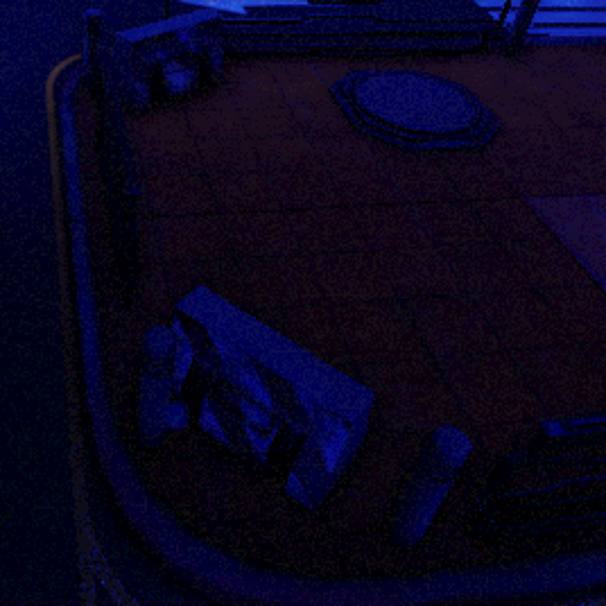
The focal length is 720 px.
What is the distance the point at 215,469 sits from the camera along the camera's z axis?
530 cm

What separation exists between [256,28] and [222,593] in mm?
9051

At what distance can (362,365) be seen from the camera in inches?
248

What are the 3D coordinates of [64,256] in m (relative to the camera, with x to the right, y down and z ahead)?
(-2.35, -0.46, 6.78)

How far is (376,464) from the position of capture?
5.64 meters

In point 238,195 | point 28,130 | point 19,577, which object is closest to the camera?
point 19,577

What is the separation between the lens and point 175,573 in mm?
4831

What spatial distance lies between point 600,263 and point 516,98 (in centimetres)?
346

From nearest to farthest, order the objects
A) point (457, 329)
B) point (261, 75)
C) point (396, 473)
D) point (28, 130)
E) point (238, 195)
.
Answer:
1. point (396, 473)
2. point (457, 329)
3. point (238, 195)
4. point (28, 130)
5. point (261, 75)

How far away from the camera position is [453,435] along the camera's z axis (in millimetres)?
4568

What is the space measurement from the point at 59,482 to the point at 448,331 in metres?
3.59

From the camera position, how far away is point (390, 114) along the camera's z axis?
30.5 feet

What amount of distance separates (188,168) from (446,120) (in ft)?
11.5

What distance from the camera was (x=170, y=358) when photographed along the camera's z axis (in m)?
4.70

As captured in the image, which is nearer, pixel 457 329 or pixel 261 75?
pixel 457 329

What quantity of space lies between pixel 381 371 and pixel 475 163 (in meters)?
3.75

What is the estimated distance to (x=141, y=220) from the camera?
279 inches

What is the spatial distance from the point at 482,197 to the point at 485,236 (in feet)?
2.35

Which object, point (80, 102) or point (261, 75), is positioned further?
point (261, 75)

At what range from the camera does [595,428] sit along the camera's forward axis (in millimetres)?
4617

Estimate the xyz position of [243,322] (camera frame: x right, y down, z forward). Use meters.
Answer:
(-0.46, 0.11, 5.15)

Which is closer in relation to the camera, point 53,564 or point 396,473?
point 53,564

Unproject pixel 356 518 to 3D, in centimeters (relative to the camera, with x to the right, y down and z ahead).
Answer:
(31, 144, 529)
